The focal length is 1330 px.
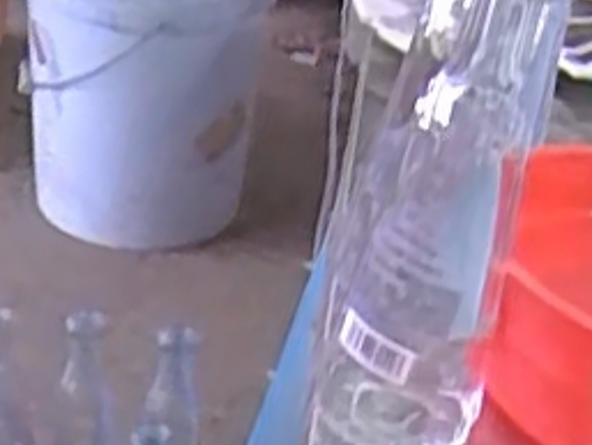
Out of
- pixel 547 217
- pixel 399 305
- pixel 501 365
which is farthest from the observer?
pixel 547 217

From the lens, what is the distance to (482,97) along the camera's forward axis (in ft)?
1.615

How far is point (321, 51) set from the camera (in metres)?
2.574

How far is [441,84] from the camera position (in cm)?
50.6

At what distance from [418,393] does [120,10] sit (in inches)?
46.83

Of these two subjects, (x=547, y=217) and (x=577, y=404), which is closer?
(x=577, y=404)

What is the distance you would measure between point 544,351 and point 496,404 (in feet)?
0.154

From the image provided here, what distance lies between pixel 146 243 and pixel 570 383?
1.387m

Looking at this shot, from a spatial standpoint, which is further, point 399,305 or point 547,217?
point 547,217

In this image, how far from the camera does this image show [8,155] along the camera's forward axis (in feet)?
7.097

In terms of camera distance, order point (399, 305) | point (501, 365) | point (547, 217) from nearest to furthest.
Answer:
point (399, 305) → point (501, 365) → point (547, 217)

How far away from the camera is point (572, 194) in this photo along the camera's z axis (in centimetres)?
65.6

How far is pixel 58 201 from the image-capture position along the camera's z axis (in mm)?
1880

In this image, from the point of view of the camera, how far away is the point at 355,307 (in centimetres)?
52.8

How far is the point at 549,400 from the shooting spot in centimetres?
56.2

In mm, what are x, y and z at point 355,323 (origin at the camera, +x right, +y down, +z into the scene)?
(24, 40, 525)

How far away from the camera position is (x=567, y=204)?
25.86 inches

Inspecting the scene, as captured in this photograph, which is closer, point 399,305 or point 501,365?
point 399,305

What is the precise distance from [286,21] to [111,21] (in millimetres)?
890

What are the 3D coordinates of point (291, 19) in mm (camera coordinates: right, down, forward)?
(-9, -388, 2537)

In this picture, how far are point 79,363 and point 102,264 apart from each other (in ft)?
2.430

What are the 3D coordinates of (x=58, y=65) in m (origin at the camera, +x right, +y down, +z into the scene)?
(-0.312, -0.206, 1.760)

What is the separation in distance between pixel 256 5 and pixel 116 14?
0.635 feet
